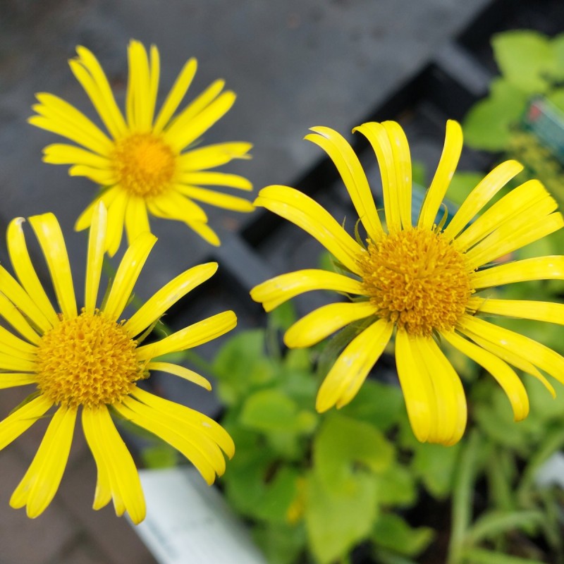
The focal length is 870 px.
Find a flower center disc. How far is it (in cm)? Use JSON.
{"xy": [416, 281], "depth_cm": 13.9}
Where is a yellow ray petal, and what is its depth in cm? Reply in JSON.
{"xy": [116, 463], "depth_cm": 12.4}
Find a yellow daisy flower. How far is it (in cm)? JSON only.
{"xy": [145, 146], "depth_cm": 16.3}
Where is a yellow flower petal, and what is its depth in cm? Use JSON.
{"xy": [415, 388], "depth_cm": 12.4}
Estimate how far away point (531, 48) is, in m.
0.21
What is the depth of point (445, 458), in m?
0.21
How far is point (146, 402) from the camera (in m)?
0.13
